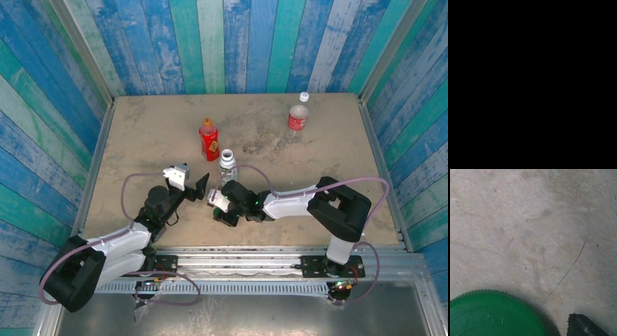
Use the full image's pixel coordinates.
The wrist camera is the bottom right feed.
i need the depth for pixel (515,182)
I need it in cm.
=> 10.8 cm.
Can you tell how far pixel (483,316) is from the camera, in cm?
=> 9.5 cm.
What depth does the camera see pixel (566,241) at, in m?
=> 0.107 m.
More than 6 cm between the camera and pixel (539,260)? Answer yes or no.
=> Yes.
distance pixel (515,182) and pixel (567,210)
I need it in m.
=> 0.020 m.
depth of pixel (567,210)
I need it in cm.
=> 10.9 cm.
